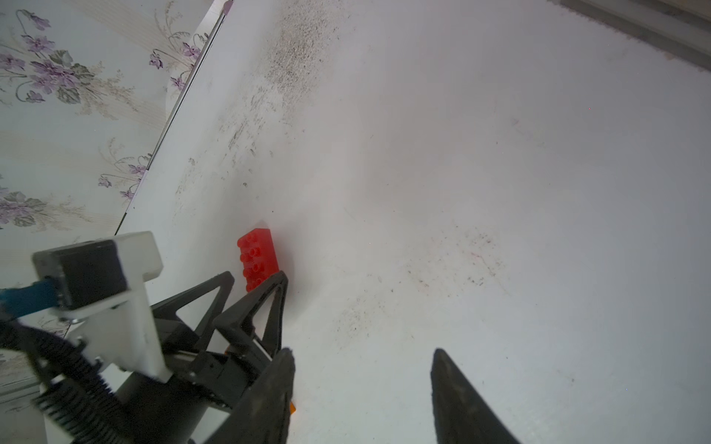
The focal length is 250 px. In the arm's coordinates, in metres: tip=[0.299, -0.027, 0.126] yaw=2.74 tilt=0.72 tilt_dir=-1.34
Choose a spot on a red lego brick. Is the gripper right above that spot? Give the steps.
Red lego brick: at (255, 244)
Where the gripper would land: (427, 301)
Gap right in the picture ≈ -0.178 m
Gap up in the picture ≈ 0.042 m
Picture right, in the arm's axes = (cos(yaw), sin(yaw)) = (cos(2.74), sin(2.74)) = (-0.920, 0.391)
Picture up, in the arm's axes = (-sin(yaw), cos(yaw)) = (-0.391, -0.920)
Move = gap right × picture right + gap up × picture up = -0.178 × (-0.920, 0.391) + 0.042 × (-0.391, -0.920) = (0.147, -0.108) m
Goal = tip + move = (0.299, -0.027) + (0.147, -0.108) = (0.446, -0.135) m
Length of the move = √(0.147² + (-0.108)²) = 0.182 m
Lined up (within 0.02 m)? 0.182 ≥ 0.02, so no
